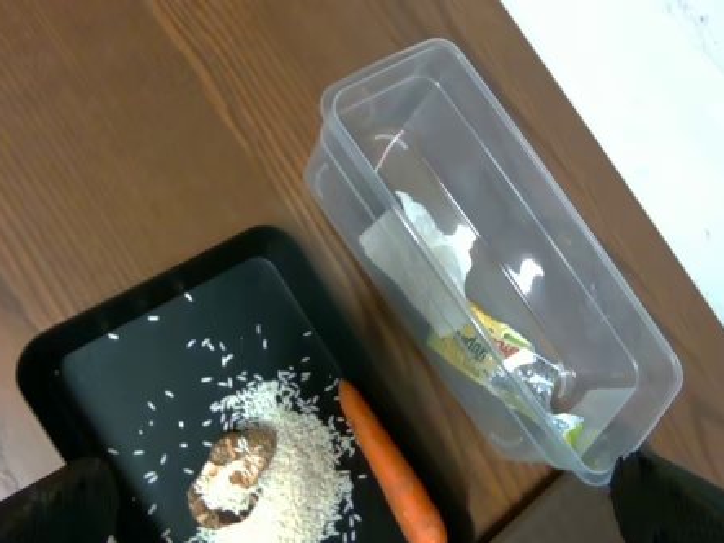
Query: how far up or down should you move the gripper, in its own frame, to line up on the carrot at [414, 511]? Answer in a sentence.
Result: Offset is 22.5 cm down.
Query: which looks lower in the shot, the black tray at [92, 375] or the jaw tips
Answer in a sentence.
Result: In the shot, the jaw tips appear lower than the black tray at [92, 375].
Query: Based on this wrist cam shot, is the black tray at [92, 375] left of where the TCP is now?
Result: yep
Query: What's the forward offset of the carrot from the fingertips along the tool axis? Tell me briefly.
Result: About 19.3 cm along the axis.
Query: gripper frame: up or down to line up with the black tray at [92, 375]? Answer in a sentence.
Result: The gripper should go down.
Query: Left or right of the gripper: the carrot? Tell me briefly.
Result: Confirmed: right.
